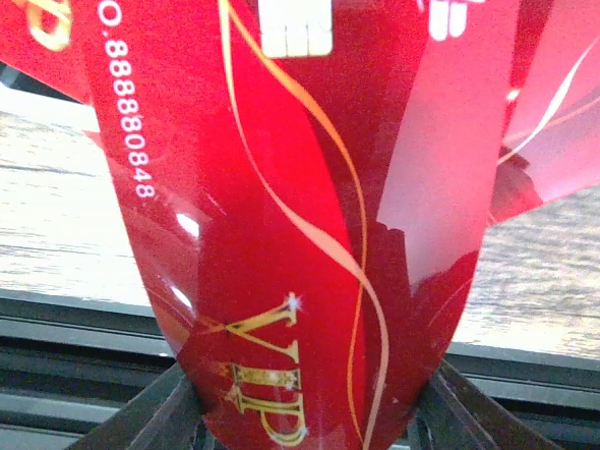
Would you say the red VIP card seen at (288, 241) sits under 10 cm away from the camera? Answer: Yes
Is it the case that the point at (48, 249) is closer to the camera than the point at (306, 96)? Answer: No
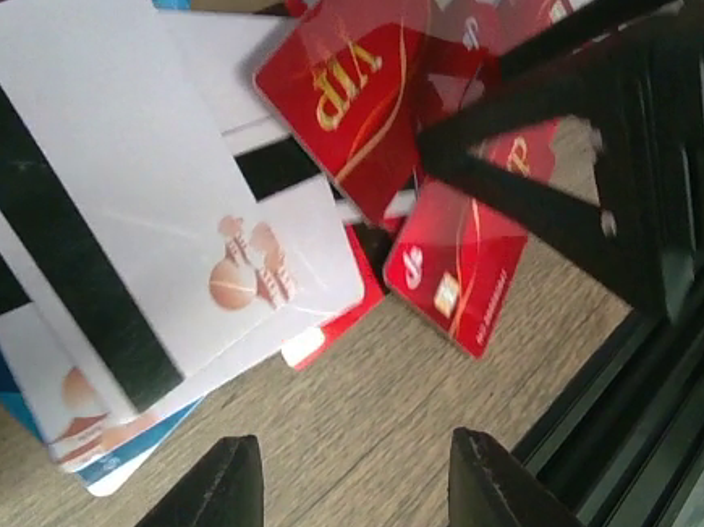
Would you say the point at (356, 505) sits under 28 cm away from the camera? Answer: Yes
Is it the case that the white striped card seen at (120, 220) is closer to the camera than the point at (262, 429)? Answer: Yes
